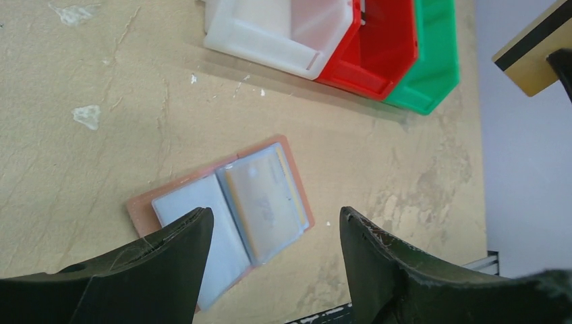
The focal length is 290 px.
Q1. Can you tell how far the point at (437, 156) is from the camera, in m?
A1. ~0.526 m

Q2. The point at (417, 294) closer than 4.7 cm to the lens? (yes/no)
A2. No

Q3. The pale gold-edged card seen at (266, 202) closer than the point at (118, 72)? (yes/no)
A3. No

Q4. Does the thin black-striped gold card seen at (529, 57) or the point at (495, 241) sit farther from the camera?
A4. The point at (495, 241)

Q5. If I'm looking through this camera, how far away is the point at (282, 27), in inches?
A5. ~12.1 in

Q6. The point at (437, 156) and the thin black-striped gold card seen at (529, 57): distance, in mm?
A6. ~286 mm

